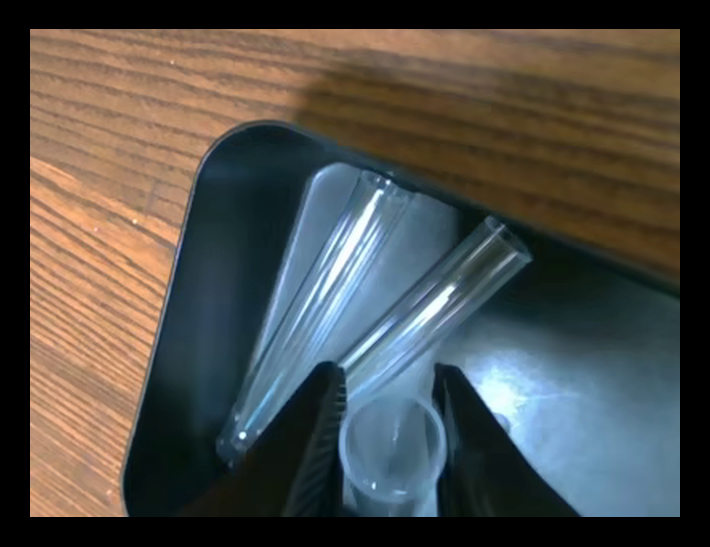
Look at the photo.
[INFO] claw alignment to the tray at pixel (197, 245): Left 2.1 inches, up 0.2 inches
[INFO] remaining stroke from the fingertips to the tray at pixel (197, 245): 1.9 inches
